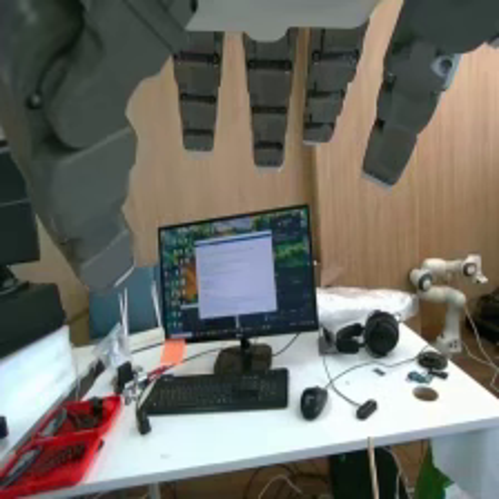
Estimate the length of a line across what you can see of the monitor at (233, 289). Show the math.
Physical size ≈ 53.6 cm
Edges: (163, 295), (312, 284)
Apparent size = sqrt((312 - 163)^2 + (295 - 284)^2) = 149 px
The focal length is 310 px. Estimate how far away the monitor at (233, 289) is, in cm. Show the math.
Distance from the camera = focal length * physical size / apparent size = 310 * 53.6 / 149 = 111.5 cm
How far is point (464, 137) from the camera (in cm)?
270.4
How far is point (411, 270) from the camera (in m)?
2.657
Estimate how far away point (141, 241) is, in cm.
279.6
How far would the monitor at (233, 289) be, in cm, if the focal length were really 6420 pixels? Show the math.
Distance from the camera = focal length * physical size / apparent size = 6420 * 53.6 / 149 = 2309.5 cm
